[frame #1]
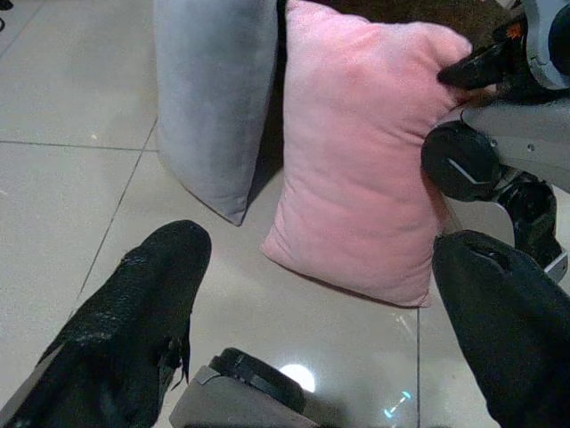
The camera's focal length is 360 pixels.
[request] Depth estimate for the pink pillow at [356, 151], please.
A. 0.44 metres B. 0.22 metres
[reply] A. 0.44 metres
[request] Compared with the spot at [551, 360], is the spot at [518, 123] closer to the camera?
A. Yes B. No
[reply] B. No
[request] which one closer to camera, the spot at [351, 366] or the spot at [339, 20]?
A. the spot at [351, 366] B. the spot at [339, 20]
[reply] B. the spot at [339, 20]
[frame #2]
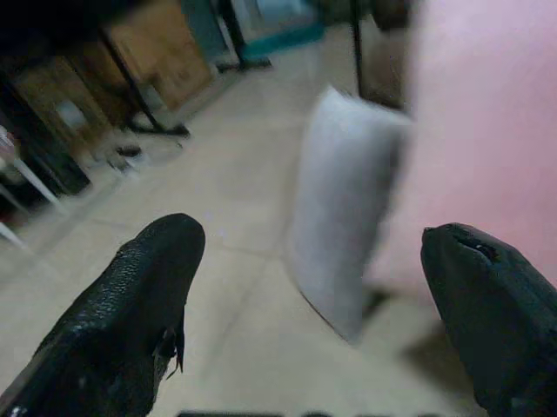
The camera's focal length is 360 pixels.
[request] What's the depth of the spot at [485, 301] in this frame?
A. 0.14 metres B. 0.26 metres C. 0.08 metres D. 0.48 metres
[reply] C. 0.08 metres
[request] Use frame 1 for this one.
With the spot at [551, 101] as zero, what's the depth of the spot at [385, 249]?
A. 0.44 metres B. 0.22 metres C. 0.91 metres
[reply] B. 0.22 metres
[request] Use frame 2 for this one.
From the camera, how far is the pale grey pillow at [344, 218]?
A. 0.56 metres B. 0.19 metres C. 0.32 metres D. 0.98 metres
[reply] A. 0.56 metres
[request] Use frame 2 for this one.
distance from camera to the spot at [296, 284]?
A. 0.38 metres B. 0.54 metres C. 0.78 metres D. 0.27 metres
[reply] C. 0.78 metres
